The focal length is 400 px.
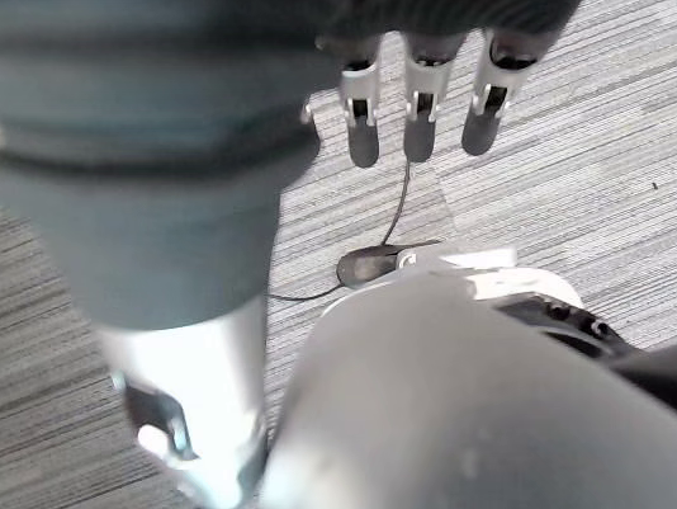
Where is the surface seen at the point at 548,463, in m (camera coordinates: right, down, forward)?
(0.031, 0.031, 0.059)

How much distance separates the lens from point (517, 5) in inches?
2.70

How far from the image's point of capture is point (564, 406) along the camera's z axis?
64 millimetres

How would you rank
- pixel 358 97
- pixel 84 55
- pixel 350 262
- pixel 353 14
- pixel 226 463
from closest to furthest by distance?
pixel 84 55
pixel 353 14
pixel 226 463
pixel 358 97
pixel 350 262

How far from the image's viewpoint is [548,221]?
667 millimetres

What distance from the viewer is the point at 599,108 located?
0.641 metres

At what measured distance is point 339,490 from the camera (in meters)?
0.074

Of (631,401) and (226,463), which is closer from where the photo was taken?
(631,401)

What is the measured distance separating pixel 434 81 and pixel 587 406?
11.8 centimetres

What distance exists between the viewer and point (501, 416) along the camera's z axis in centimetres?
6.7

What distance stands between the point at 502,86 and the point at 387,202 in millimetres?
483

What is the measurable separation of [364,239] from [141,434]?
1.865ft

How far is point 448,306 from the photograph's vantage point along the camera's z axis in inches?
4.02

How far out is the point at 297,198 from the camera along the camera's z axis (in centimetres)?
62.6

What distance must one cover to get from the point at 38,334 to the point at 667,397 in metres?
0.766

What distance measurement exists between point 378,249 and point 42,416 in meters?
0.606

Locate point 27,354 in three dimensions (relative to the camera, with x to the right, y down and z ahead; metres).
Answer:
(-0.485, 0.157, 0.631)

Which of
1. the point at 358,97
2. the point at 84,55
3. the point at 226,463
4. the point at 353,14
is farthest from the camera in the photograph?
the point at 358,97

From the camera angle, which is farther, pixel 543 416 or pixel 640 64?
pixel 640 64

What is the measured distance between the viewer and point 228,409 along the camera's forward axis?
71 millimetres

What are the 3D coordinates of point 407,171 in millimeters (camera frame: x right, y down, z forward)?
(106, -126, 619)

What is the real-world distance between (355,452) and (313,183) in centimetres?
56.2
